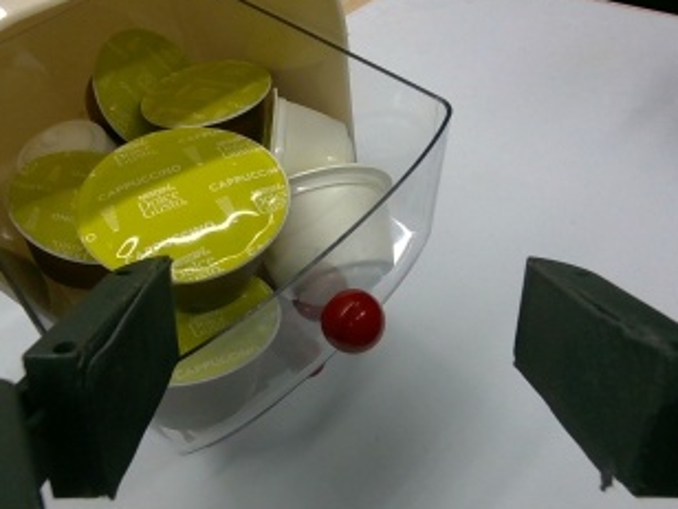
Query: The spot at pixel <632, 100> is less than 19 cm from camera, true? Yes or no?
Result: no
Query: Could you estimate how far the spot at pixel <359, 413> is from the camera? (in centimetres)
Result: 24.7 cm
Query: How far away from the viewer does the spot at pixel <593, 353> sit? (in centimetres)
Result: 8.0 cm
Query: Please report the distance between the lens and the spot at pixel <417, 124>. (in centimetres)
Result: 16.0 cm
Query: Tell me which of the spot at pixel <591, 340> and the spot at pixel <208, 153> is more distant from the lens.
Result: the spot at pixel <208, 153>
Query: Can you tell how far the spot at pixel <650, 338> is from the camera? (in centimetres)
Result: 7.0 cm
